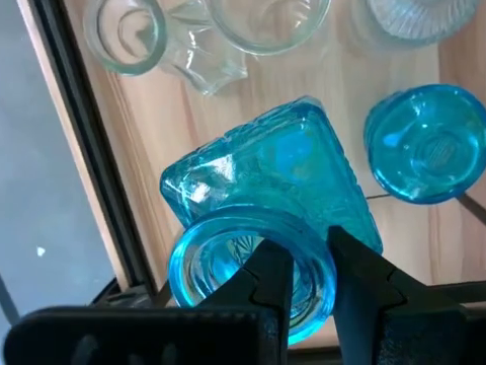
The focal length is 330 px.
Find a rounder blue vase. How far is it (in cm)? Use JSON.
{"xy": [427, 128], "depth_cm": 17.2}
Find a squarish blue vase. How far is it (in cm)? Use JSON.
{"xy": [263, 186], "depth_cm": 11.0}
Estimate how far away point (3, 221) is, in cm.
139.5
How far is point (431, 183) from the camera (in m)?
0.180
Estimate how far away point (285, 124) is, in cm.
11.3
